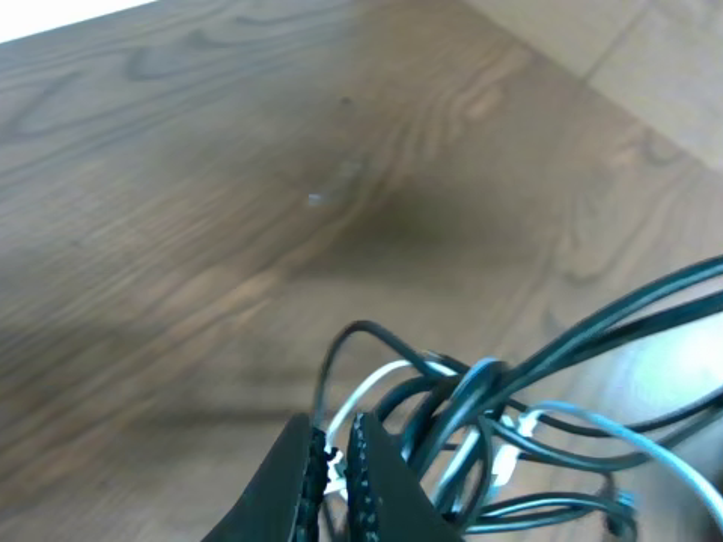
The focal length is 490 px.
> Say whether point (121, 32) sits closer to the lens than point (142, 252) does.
no
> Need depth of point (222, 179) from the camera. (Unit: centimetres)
I'd estimate 41.8 centimeters.
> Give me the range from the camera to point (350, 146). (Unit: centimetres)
Point (350, 146) sits about 49.8 centimeters away.
